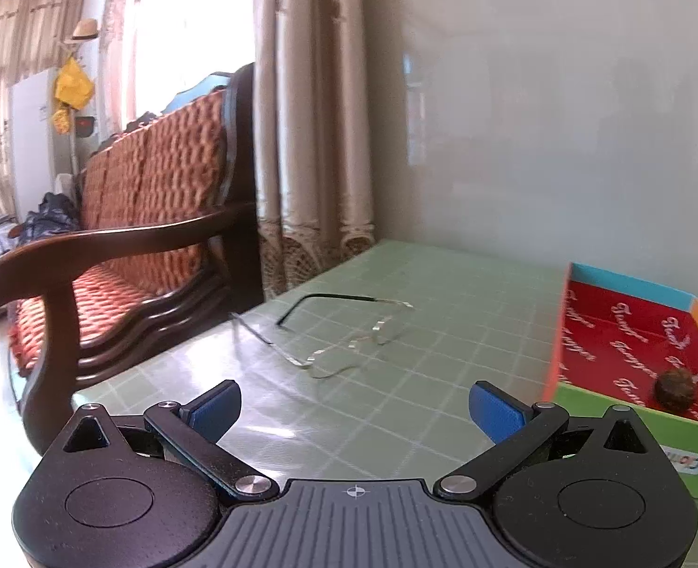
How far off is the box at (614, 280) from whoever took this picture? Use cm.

31.1

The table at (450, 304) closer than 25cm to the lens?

Nope.

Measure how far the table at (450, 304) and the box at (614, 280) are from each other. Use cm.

20.0

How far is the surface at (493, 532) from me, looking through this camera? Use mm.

45

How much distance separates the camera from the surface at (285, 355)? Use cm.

29.8

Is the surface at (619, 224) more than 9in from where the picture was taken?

Yep.

